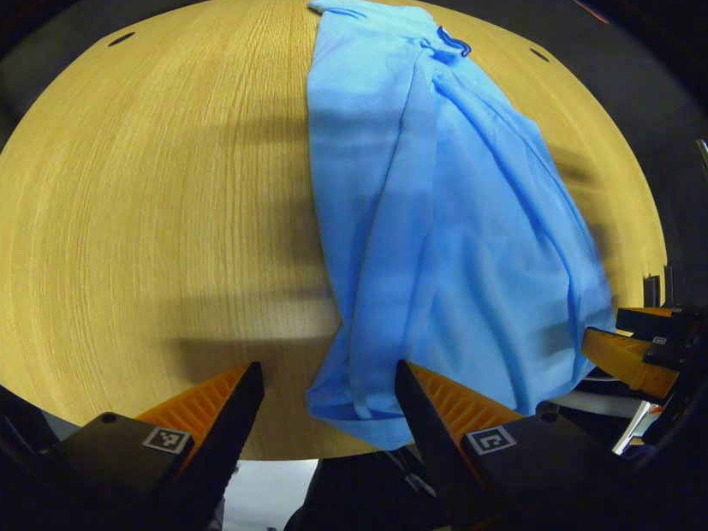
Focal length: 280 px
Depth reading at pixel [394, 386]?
Approximately 145mm
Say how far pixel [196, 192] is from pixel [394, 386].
Approximately 184mm
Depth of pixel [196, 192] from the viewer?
Approximately 150mm
